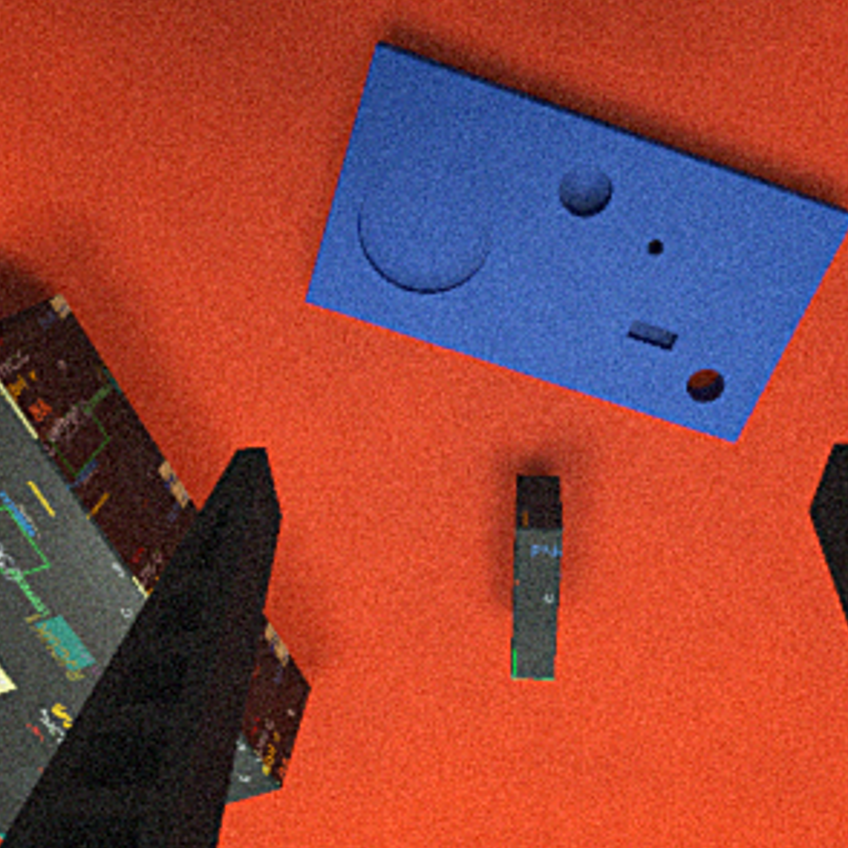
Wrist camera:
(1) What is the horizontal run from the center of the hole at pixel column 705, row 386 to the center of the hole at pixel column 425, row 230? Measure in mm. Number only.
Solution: 84
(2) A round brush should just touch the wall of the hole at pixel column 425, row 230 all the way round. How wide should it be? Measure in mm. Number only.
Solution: 33
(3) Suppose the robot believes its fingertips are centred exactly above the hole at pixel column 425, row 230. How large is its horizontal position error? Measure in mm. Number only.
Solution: 30
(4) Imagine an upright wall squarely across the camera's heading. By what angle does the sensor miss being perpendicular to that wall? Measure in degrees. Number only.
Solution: 29
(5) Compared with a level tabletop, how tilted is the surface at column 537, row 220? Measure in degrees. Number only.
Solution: 0
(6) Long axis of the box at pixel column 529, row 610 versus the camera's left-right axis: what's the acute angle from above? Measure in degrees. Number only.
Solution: 89
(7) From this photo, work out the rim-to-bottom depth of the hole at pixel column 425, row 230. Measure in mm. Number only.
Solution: 3
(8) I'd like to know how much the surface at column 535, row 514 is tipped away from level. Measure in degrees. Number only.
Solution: 88
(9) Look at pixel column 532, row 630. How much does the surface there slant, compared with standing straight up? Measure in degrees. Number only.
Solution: 90
